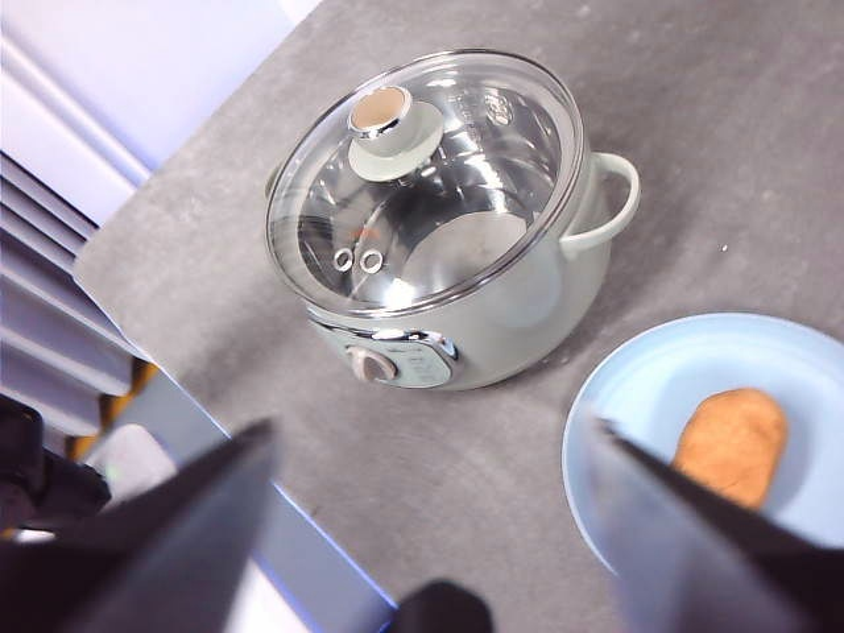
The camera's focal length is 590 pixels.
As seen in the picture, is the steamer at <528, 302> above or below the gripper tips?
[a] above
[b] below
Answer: a
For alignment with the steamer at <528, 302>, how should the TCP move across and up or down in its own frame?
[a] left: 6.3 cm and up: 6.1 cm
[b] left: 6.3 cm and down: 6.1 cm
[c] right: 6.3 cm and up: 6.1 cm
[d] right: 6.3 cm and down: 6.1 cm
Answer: d
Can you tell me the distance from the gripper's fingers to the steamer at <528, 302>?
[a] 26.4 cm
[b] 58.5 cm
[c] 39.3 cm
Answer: a
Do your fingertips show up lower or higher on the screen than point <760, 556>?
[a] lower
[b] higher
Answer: b
